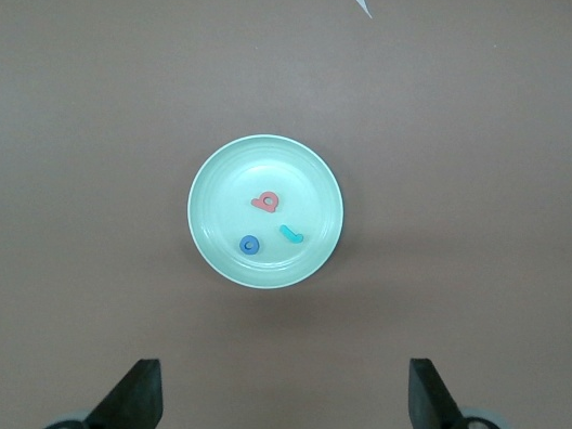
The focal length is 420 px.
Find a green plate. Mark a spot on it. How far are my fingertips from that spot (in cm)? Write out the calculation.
Where the fingertips would meet: at (286, 368), depth ≈ 16.4 cm
Green plate: at (264, 207), depth ≈ 54.9 cm
Forward = object depth - fingertip depth = 54.9 - 16.4 = 38.5 cm
Right of the fingertips ≈ -5.3 cm
Down from the fingertips ≈ -6.5 cm
Distance = sqrt(forward^2 + right^2 + down^2) = sqrt(38.5^2 + (-5.3)^2 + (-6.5)^2) = 39.4 cm
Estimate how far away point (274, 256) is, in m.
0.56
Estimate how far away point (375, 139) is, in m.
0.55
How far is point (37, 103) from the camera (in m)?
0.54
